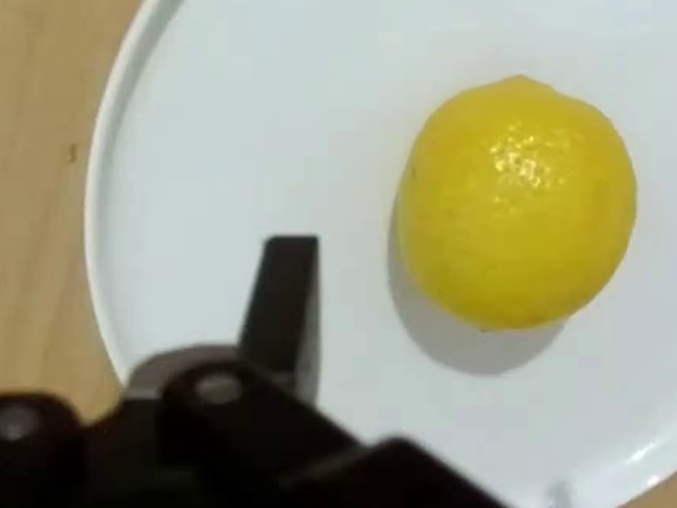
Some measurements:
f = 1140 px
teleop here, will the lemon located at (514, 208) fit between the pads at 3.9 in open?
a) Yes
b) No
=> a
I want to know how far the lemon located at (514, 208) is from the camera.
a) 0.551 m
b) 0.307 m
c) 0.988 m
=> b
